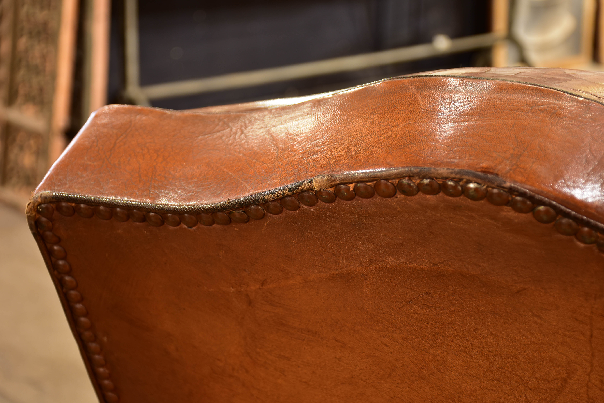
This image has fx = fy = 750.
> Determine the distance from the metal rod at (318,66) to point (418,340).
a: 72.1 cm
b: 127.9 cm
a
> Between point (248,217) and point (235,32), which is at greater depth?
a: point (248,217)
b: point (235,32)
b
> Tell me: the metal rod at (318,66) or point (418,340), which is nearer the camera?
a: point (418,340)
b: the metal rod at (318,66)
a
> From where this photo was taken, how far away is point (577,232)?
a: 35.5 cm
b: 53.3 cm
b
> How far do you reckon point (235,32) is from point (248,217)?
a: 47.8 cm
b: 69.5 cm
b
